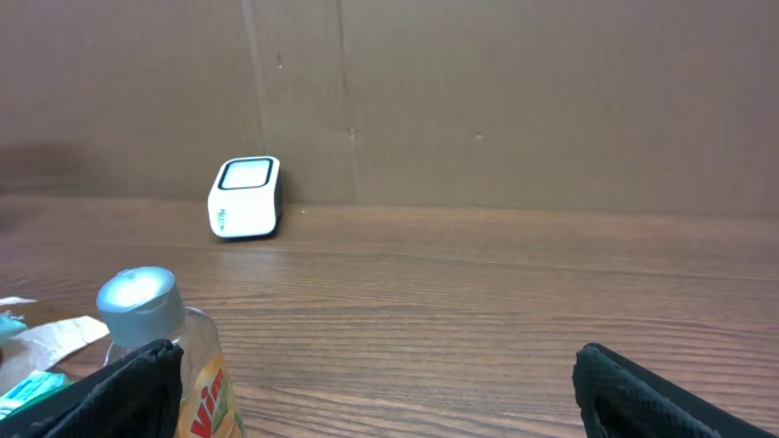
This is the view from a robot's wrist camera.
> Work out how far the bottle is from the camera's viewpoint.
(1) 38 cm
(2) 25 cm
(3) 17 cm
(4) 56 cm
(3)
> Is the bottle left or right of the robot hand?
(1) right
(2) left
(2)
